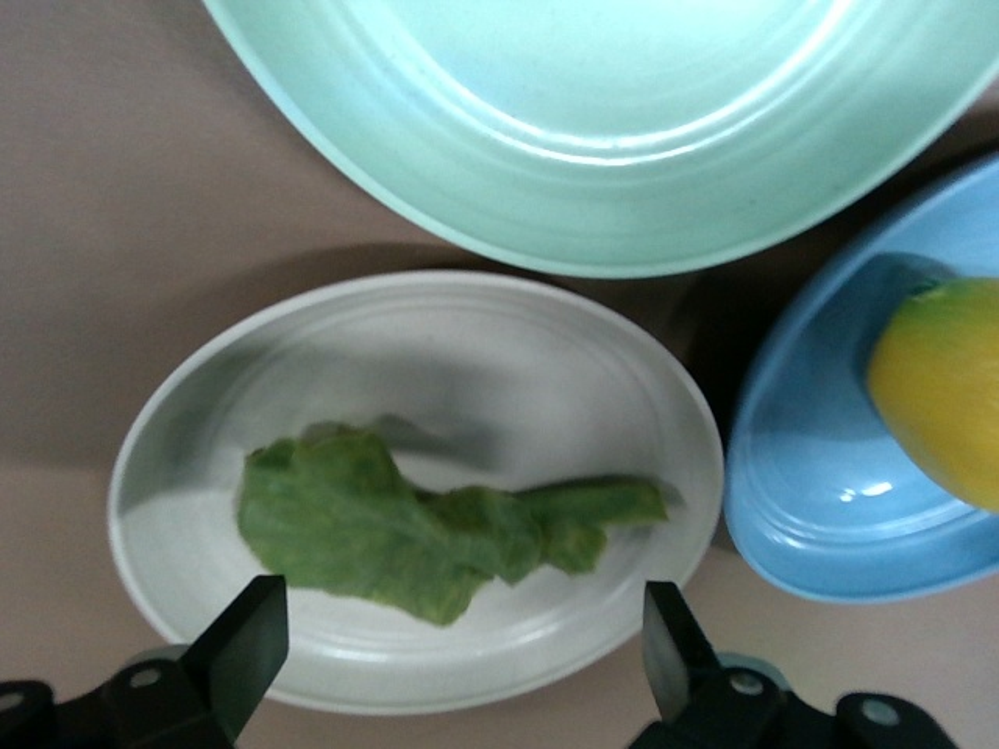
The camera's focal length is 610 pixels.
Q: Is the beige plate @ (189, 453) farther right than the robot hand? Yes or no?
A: No.
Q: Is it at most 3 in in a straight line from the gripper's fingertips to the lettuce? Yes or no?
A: Yes.
